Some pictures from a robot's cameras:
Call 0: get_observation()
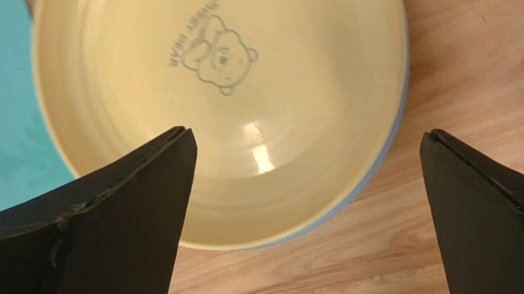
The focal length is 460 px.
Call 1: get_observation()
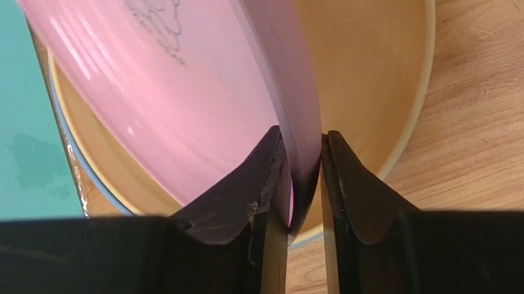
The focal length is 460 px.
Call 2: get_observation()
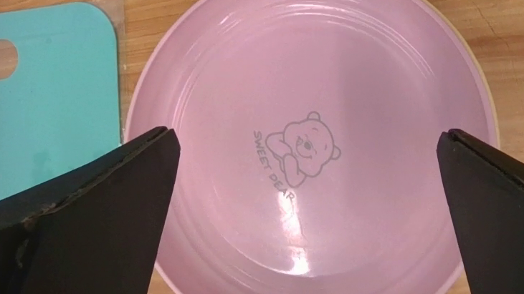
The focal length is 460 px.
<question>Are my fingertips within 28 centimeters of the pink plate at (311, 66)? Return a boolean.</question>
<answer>True</answer>
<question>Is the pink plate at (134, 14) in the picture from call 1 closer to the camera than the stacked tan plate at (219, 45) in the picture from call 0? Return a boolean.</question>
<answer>True</answer>
